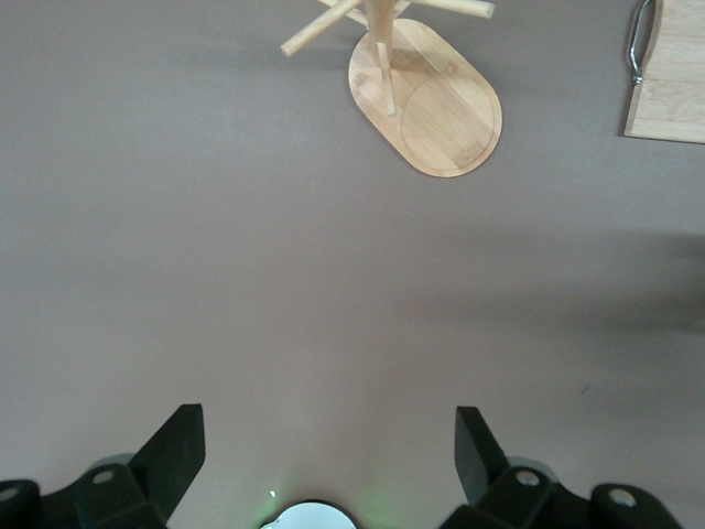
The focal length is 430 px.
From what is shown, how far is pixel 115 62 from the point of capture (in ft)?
1.86

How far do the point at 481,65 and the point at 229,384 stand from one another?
578 mm

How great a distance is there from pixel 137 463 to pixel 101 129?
1.992ft

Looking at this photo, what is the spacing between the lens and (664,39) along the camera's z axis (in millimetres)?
505

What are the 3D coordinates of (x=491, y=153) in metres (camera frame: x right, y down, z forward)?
(0.179, -0.152, 0.562)

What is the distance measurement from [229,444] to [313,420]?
0.482 ft

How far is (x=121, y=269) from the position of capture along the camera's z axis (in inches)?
24.88

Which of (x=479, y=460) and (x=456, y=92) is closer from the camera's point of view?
(x=479, y=460)

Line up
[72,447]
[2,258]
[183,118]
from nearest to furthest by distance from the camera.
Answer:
1. [183,118]
2. [2,258]
3. [72,447]

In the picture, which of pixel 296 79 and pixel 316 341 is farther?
pixel 316 341

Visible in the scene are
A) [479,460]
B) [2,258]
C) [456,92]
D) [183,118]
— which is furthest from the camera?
[2,258]

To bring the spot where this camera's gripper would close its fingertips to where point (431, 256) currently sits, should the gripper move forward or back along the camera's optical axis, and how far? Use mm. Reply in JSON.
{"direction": "forward", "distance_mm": 434}

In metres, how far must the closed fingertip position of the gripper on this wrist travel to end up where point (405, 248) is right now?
0.45

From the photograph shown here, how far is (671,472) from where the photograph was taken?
64.9 cm

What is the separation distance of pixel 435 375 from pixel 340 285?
196 mm

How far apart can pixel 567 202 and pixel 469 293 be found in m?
0.18

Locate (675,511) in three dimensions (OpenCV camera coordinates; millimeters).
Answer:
(499, 379, 664)

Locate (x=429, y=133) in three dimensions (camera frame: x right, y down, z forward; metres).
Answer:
(0.095, -0.175, 0.553)

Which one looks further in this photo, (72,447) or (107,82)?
(72,447)

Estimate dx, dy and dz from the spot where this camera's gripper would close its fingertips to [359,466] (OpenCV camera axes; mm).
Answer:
(16, 254, 518)

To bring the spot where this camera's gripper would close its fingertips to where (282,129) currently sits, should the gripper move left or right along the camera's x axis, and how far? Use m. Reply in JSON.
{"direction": "left", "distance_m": 0.088}

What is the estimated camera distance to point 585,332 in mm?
609

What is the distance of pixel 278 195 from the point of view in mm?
592

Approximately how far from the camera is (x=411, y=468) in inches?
26.66

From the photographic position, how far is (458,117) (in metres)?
0.55

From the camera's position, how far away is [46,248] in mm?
632

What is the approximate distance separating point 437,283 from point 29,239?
1.991ft
